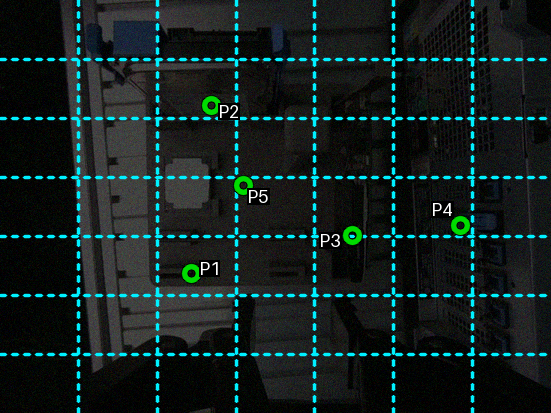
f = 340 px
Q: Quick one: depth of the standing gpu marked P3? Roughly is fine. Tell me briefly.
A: 28 cm or so.
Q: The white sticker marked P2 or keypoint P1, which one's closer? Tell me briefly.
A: Should be the white sticker marked P2.
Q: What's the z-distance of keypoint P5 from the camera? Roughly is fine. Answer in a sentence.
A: That's 35 cm.
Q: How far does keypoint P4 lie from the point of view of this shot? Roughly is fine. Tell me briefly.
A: About 30 cm from the camera.
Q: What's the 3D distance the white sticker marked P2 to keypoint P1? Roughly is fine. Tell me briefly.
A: Roughly 16 cm.
